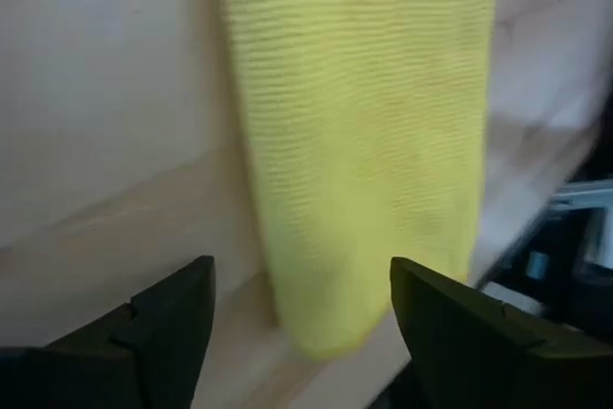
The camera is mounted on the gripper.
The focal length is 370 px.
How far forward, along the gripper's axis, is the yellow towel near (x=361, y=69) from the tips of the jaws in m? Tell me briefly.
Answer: 0.016 m.
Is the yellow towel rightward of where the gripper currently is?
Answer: Yes
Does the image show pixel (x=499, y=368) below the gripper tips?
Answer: Yes.
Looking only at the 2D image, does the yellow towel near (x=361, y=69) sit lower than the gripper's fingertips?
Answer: No.
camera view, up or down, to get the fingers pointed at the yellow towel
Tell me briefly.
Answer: Shift up, then it points at the yellow towel.
